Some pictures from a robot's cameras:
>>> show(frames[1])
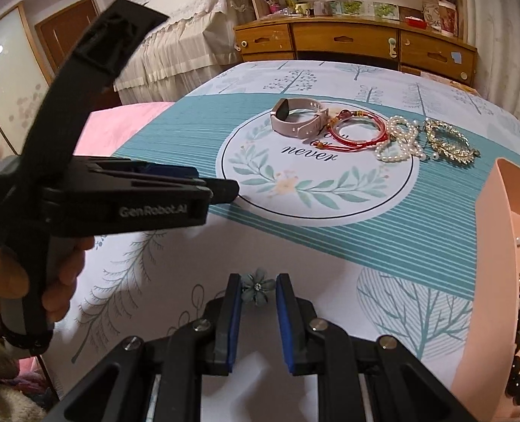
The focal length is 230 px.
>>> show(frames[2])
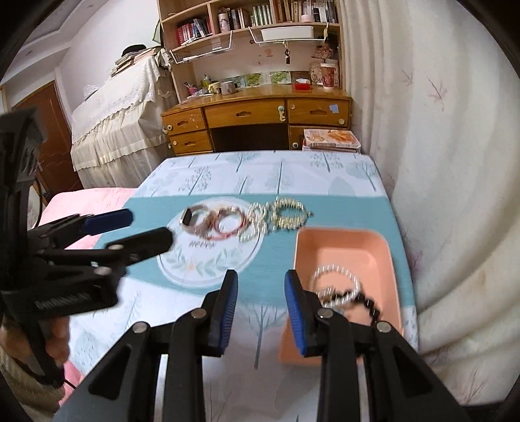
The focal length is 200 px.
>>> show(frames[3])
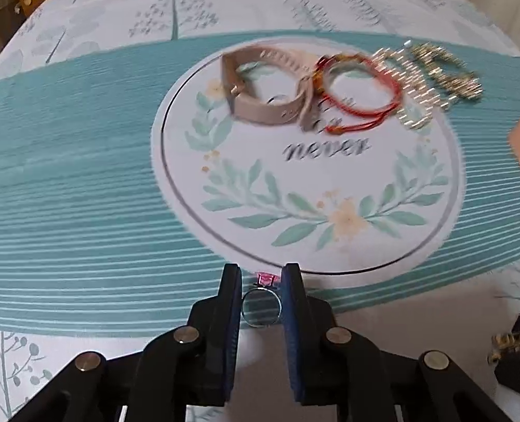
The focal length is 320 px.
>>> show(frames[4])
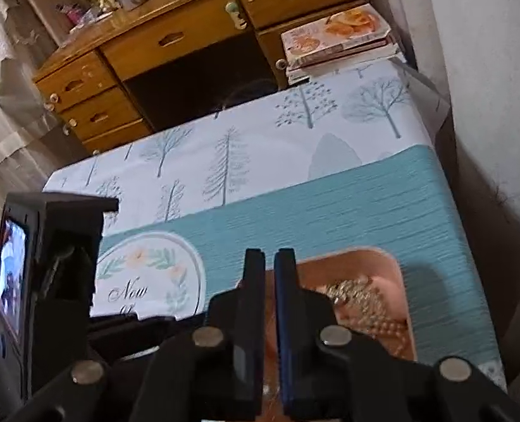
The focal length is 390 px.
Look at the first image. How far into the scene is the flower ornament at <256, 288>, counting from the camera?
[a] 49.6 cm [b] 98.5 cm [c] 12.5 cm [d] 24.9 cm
[c]
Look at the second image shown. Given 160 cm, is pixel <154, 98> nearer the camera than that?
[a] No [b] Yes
[b]
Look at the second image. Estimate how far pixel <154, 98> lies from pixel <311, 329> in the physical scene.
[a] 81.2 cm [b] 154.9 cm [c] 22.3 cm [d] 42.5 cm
[b]
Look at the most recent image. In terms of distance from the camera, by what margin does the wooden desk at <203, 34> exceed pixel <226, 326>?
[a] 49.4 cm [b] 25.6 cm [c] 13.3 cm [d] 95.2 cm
[d]
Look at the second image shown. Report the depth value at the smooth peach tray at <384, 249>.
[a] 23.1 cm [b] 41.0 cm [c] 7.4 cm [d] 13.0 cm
[a]
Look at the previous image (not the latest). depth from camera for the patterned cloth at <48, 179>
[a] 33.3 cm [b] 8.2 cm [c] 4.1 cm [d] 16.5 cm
[d]
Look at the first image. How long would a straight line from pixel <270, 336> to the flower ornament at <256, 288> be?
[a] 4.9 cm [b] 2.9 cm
[b]
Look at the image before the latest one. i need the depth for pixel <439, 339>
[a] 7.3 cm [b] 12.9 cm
[b]
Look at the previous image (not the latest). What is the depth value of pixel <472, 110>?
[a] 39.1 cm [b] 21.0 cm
[b]
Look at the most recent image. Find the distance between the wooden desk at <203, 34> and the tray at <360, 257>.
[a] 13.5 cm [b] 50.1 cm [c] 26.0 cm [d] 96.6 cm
[d]
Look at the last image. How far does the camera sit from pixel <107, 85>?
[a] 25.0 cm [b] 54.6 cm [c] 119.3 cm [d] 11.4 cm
[c]
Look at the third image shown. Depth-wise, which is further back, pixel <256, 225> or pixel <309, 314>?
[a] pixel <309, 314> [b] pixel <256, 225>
[b]
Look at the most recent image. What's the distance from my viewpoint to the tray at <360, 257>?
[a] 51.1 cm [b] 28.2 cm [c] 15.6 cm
[b]
